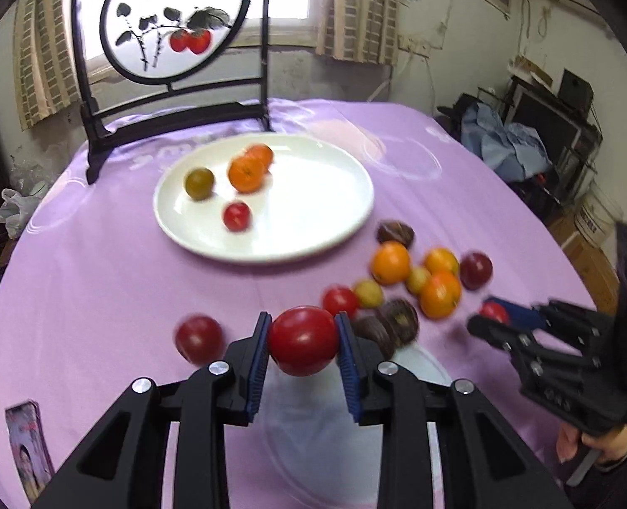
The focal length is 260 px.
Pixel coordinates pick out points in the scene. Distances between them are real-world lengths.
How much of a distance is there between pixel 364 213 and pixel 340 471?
0.228 meters

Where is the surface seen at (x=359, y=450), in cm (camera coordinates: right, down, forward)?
(3.5, 14.0, 14.3)

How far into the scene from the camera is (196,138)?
16.01 inches

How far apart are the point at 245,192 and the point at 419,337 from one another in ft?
0.820

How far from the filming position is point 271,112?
0.500 metres

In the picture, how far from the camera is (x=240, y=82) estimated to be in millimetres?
365

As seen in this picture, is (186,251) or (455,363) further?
(186,251)

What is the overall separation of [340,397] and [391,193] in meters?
0.268

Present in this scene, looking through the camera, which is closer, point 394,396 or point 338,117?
point 394,396

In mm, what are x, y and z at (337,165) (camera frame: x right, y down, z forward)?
(34, -124, 343)

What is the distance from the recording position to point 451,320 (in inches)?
8.62

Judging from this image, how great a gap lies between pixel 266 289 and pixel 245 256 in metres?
0.040

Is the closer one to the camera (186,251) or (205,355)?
(205,355)

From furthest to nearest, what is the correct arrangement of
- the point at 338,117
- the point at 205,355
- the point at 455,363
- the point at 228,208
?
the point at 338,117
the point at 228,208
the point at 455,363
the point at 205,355

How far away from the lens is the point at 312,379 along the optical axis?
178 millimetres

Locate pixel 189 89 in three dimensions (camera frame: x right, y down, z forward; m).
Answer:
(-0.214, -0.291, 0.343)

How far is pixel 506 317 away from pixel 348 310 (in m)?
0.130

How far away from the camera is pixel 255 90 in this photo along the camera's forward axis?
2.973 ft

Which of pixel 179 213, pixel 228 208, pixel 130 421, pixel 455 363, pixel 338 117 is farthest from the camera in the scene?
pixel 338 117

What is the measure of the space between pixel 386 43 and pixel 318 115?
25.18 inches

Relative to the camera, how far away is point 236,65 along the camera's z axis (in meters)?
0.792

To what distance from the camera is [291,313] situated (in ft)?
0.355

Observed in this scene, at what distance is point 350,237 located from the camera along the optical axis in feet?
0.910
